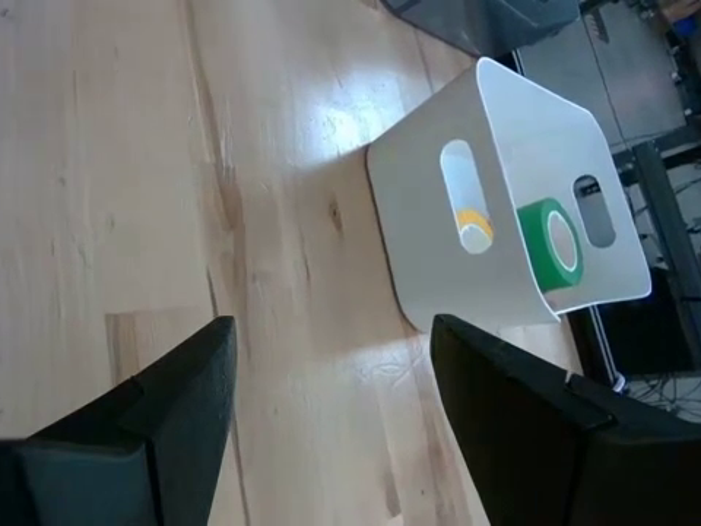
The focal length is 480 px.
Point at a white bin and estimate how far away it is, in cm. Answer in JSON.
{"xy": [487, 130], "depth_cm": 22.4}
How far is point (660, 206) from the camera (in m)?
2.464
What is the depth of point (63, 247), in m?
0.165
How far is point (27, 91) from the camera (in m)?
0.170
